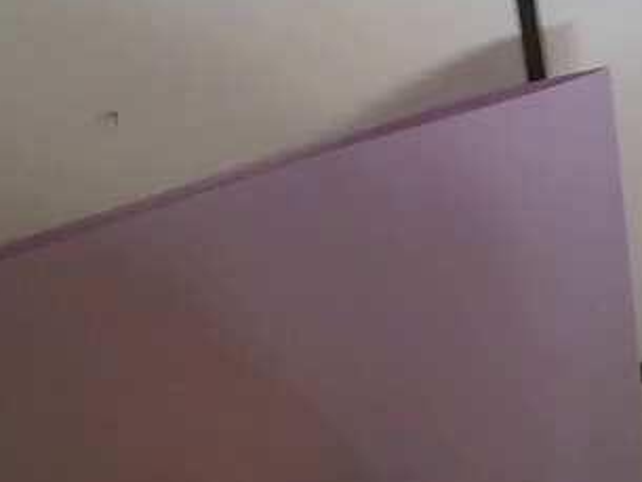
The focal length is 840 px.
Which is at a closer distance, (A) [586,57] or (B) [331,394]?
(B) [331,394]

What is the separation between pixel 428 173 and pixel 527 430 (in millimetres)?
38

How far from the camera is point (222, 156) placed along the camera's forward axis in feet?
0.272

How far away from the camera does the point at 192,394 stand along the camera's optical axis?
81 mm

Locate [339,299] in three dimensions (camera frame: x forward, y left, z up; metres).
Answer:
(0.088, -0.002, -0.006)

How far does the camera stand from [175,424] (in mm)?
81

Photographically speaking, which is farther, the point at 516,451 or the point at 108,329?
the point at 516,451

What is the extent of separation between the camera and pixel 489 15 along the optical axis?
10.0 cm

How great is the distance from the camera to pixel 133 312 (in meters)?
0.077

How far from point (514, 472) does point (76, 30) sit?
74 mm

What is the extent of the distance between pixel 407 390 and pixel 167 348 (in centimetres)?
3.0

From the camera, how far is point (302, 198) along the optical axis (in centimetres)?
8.5

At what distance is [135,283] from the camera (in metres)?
0.077

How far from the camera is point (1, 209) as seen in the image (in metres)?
0.073

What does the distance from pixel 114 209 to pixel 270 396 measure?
0.025m

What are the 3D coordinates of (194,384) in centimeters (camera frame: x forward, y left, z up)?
(8.1, 1.2, -1.4)

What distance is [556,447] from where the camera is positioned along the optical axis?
0.359 feet

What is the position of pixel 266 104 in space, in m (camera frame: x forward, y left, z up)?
(0.085, 0.005, 0.014)

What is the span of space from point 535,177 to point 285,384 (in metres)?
0.040

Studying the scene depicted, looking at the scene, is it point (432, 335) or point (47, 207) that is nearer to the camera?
point (47, 207)
